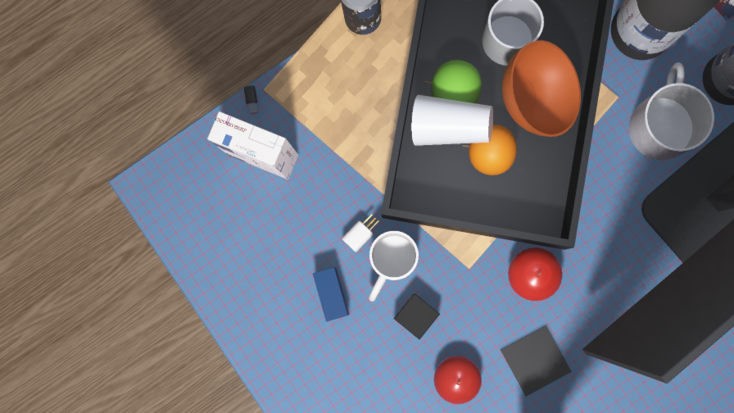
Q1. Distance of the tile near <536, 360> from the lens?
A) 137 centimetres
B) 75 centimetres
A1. A

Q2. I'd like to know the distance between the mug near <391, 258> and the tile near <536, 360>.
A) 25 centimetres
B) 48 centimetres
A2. A

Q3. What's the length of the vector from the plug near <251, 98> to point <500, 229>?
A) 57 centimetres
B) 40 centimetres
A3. B

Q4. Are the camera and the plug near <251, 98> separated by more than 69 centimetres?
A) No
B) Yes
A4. B

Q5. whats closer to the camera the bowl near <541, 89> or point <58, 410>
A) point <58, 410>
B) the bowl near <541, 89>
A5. B

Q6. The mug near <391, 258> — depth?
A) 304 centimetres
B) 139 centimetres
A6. B

